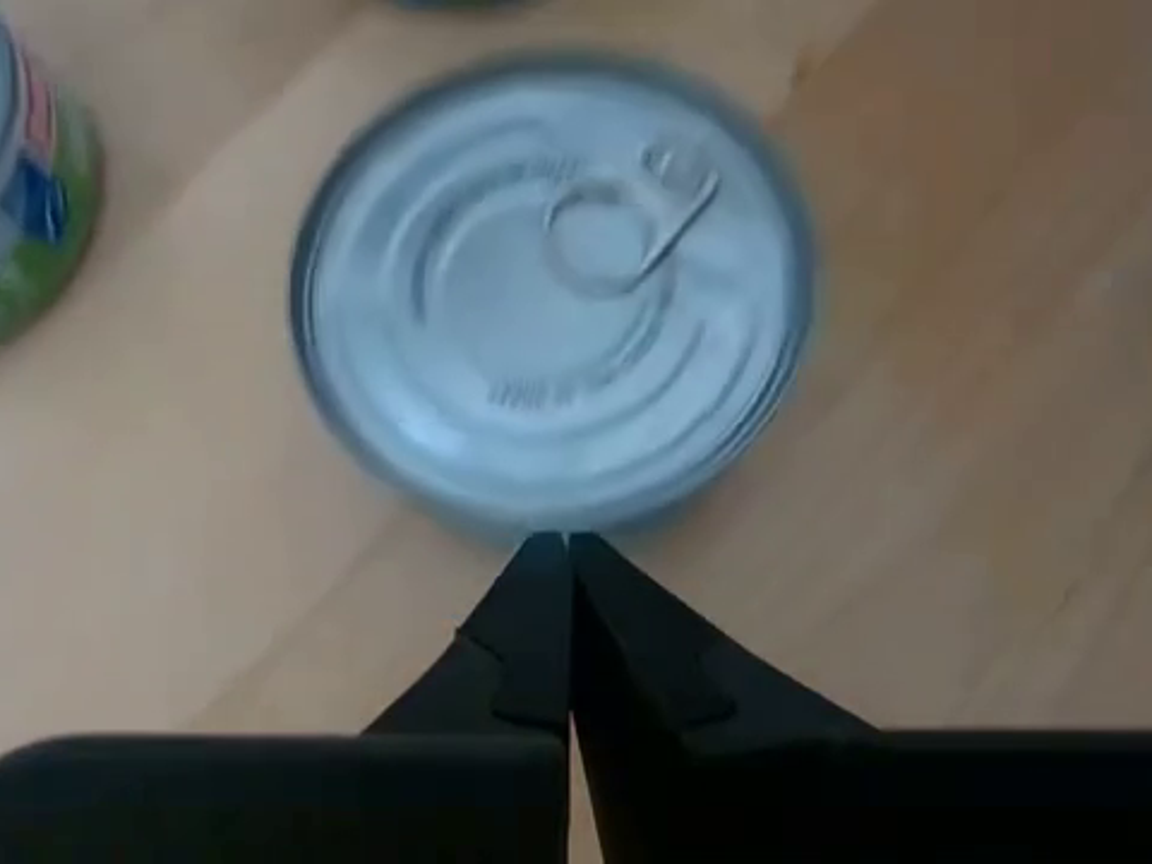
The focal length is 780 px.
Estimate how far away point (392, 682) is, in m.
0.146
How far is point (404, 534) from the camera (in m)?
0.153
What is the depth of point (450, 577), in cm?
15.0
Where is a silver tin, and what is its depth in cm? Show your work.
Pixel: (553, 303)
Endpoints: (294, 291), (810, 291)
Size in the image = 810 - 294 = 516 px
True size ≈ 8.3 cm
Depth = focal length * true size / size in the image = 780 * 8.3 / 516 = 12.5 cm
